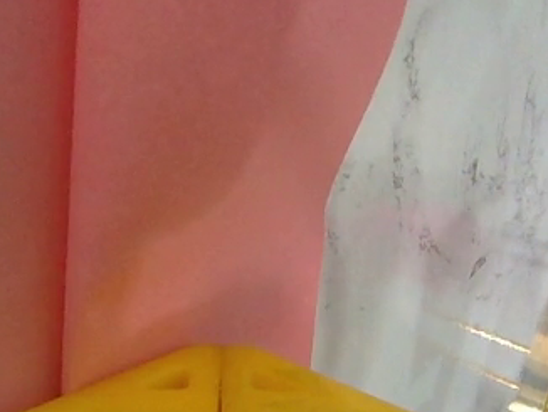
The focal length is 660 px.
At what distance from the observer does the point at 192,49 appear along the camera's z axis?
7.6cm

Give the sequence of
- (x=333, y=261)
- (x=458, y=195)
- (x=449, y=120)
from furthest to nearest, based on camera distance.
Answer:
(x=458, y=195) > (x=449, y=120) > (x=333, y=261)

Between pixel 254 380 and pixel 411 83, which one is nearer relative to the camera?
pixel 254 380

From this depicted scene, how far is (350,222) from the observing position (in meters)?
0.131

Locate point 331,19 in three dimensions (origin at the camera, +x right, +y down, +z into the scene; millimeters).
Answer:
(9, -28, 100)

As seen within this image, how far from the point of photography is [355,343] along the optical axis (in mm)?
149

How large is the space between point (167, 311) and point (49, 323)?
1.7cm

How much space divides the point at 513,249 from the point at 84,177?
8.68 inches

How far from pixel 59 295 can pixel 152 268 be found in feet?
0.041

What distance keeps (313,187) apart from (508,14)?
105 mm

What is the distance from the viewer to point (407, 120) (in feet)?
0.464

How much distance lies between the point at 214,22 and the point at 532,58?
6.45 inches

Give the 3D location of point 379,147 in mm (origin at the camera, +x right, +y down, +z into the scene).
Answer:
(21, -12, 133)

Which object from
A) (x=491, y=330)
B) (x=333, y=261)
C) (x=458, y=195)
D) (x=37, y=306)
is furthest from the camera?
(x=491, y=330)

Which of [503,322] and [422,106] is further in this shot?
[503,322]

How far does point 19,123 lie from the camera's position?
6.2 centimetres

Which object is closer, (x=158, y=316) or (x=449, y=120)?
(x=158, y=316)

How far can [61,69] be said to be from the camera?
0.064 m

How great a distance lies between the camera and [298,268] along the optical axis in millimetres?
112

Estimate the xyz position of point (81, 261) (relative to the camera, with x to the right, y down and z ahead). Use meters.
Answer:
(-0.021, 0.006, 0.071)

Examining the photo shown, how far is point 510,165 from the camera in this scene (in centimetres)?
22.4

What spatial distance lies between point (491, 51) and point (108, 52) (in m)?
0.136

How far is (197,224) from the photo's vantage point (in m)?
0.086
